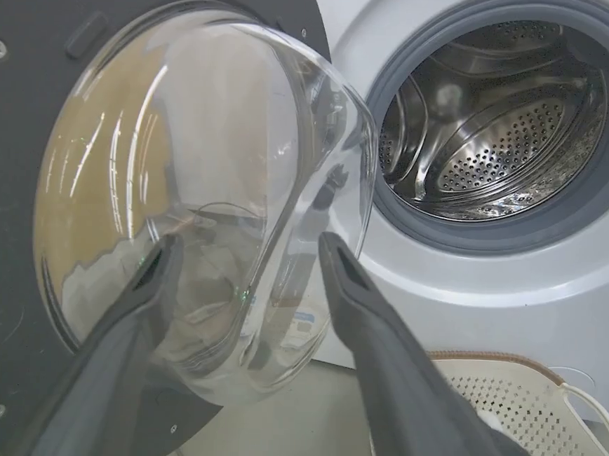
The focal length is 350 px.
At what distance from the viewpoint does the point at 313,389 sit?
0.689 m

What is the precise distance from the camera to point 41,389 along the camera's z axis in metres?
0.174

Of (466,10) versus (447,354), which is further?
(447,354)

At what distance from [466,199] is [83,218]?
2.862ft

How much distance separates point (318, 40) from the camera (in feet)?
1.151

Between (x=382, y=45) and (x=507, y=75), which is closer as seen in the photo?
(x=382, y=45)

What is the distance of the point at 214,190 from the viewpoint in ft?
0.642

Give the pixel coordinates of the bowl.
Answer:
(205, 203)

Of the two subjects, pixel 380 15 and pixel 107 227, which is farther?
pixel 380 15

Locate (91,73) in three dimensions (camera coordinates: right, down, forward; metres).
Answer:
(-0.110, -0.080, 0.162)

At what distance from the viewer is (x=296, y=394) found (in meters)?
0.673

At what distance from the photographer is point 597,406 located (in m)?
0.491

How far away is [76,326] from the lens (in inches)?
7.11

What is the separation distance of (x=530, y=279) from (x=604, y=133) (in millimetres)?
216

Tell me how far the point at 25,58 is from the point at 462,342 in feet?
2.159

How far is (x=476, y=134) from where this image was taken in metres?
0.816

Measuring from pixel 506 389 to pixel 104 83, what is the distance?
698 millimetres

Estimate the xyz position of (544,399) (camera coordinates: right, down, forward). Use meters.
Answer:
(0.366, 0.264, 0.564)
